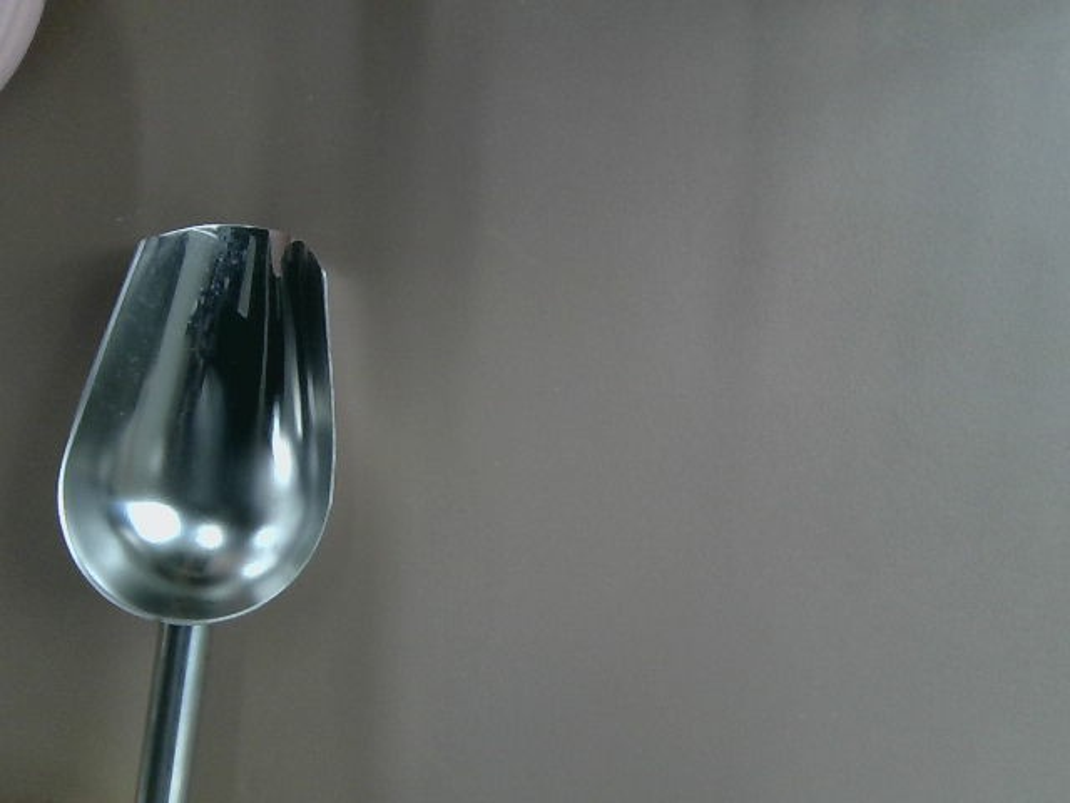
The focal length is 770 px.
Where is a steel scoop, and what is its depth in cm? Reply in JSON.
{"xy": [198, 469], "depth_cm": 29.1}
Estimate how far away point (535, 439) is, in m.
0.326
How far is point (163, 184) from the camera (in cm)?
30.6
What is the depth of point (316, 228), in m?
0.310
